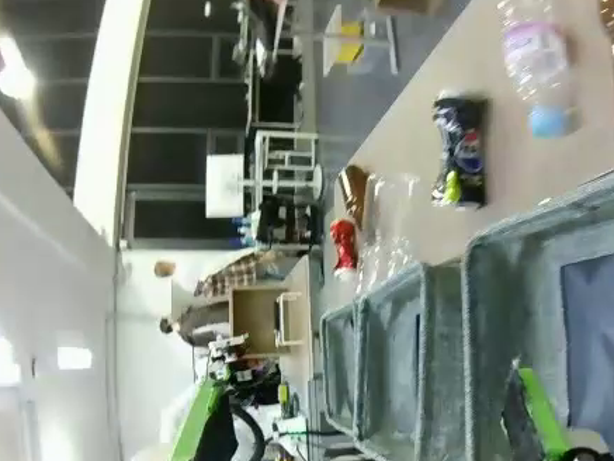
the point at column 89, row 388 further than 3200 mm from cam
yes
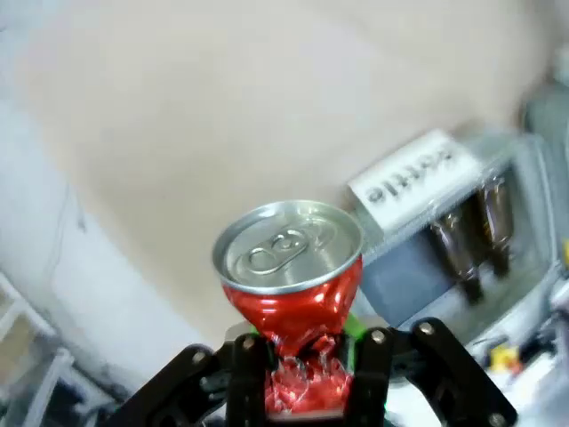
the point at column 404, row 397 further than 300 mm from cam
yes
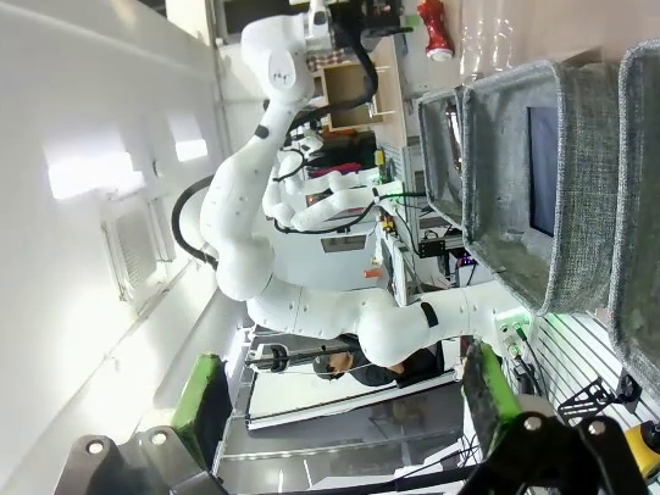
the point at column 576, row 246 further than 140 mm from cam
yes
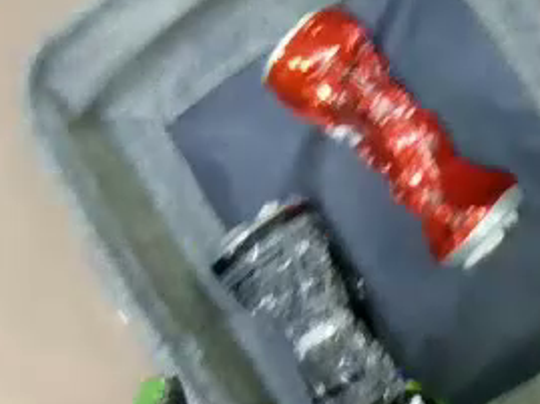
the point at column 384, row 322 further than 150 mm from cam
yes
